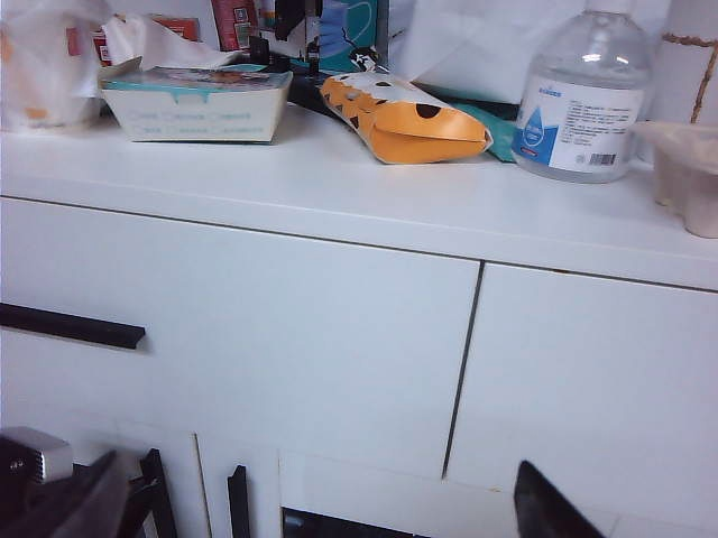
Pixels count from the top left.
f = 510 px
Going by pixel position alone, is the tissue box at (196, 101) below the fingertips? no
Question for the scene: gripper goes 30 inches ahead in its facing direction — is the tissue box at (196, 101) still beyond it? no
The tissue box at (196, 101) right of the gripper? no
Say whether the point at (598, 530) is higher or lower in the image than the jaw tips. lower
